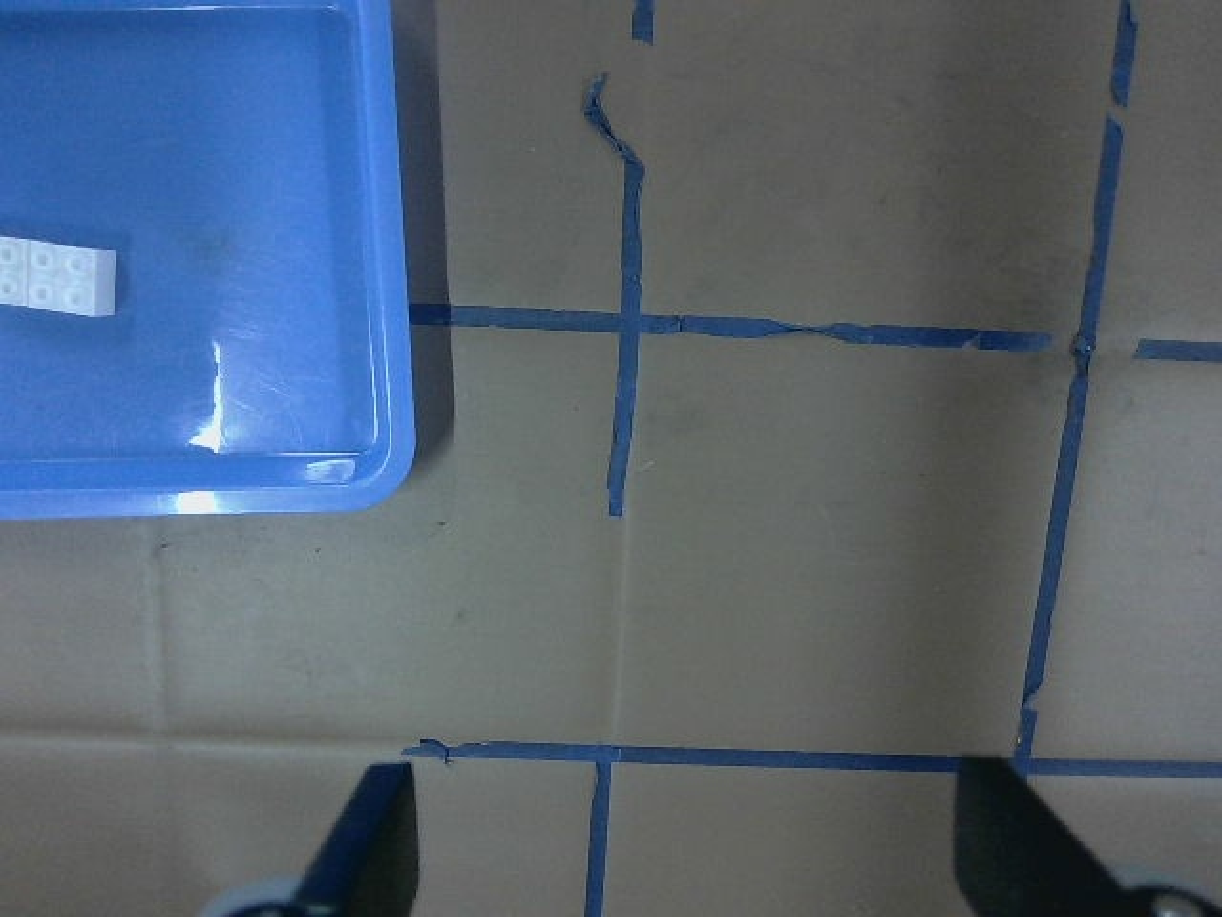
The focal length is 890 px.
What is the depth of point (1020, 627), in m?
0.491
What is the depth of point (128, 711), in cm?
49.0
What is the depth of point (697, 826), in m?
0.511
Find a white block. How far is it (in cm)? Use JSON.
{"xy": [52, 277], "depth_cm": 42.4}
